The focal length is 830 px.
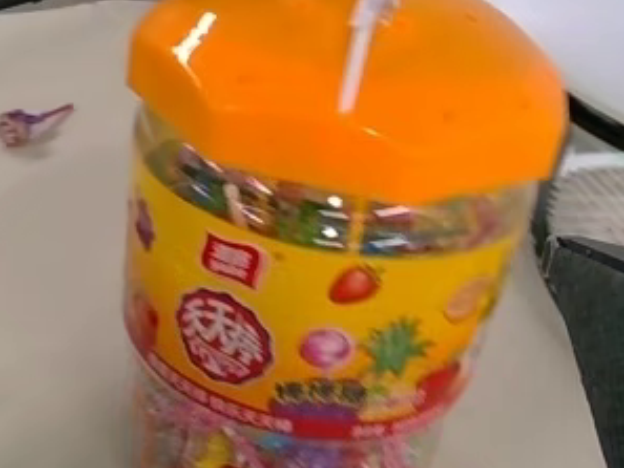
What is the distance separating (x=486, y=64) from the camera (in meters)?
0.245

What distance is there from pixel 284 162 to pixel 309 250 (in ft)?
0.093

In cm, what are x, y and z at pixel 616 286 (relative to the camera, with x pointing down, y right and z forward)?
(0.5, 3.2, 9.2)

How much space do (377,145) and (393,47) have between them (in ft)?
0.100

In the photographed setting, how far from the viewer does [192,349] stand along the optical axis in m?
0.278

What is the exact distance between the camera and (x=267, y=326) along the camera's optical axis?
26.0cm

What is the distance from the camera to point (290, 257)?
245 millimetres

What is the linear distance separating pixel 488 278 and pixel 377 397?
0.053 m

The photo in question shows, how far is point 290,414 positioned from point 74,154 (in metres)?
0.345

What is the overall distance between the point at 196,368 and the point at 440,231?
0.314 feet

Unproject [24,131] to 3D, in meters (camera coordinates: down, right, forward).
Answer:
(-0.072, -0.199, 0.554)

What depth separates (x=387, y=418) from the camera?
28.9 cm

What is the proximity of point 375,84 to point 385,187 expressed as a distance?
0.092 feet

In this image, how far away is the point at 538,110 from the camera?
251mm

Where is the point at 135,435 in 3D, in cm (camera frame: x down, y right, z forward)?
(8.6, -7.6, 35.1)

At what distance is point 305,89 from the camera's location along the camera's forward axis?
8.91 inches

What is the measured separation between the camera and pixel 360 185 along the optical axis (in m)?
0.230

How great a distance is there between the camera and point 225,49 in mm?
238
